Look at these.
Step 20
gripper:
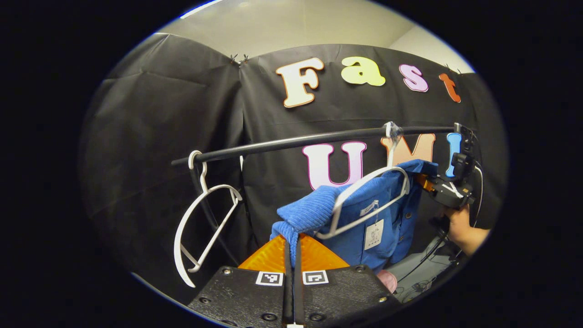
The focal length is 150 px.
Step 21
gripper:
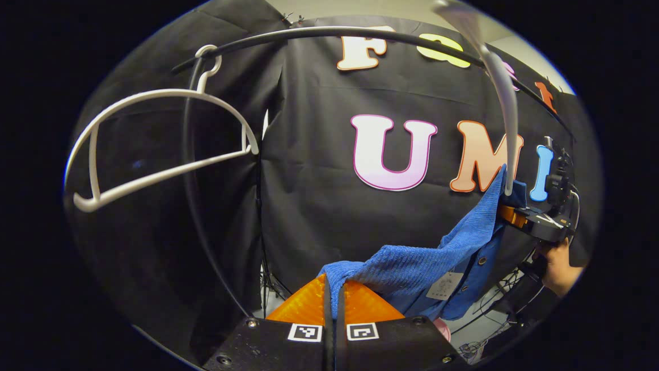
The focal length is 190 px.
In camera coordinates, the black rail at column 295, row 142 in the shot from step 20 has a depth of 22.2 centimeters.
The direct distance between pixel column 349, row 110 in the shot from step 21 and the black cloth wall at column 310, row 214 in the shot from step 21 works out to 49.2 centimeters.
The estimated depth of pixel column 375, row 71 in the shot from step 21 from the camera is 59.5 centimeters.
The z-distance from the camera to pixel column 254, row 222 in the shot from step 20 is 81.6 centimeters.
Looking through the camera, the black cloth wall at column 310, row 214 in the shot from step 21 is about 72.4 centimeters away.
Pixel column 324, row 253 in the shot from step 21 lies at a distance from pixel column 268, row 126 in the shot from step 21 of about 64.4 centimeters.
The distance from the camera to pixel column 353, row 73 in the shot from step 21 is 62.1 centimeters.
